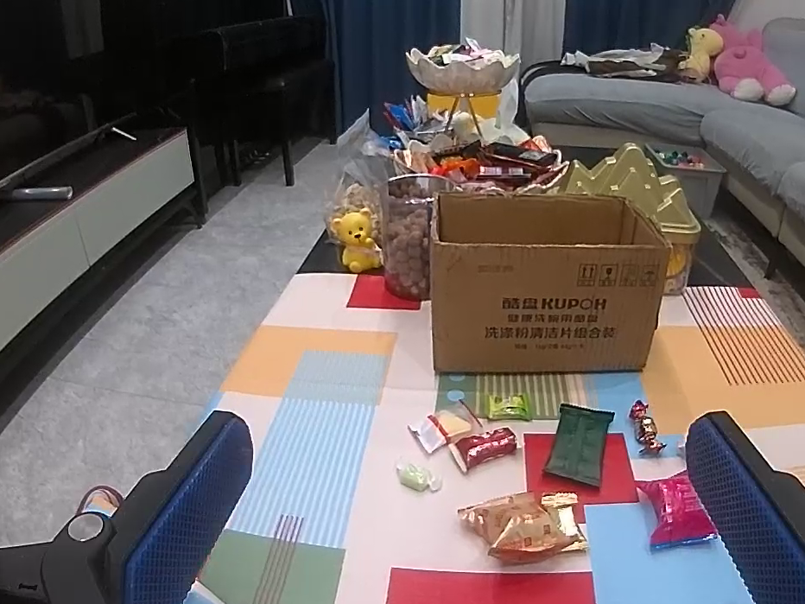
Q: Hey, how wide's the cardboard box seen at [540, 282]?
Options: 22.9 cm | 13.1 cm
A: 22.9 cm
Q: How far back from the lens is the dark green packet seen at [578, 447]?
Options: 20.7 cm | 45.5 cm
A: 45.5 cm
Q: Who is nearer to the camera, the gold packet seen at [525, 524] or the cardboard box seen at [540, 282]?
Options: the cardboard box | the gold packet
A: the gold packet
